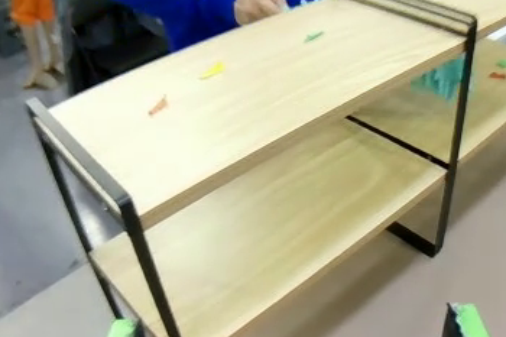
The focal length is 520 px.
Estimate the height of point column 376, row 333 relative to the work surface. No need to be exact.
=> roughly 0 cm
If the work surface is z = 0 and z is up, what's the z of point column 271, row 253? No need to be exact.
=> roughly 16 cm
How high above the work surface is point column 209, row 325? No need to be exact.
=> roughly 16 cm
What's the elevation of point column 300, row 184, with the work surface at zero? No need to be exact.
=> roughly 16 cm
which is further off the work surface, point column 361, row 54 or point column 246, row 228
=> point column 361, row 54
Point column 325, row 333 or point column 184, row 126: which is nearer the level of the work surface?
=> point column 325, row 333
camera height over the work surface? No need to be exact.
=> roughly 56 cm
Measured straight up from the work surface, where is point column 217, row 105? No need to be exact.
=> roughly 34 cm
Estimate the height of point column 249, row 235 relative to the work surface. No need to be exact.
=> roughly 16 cm
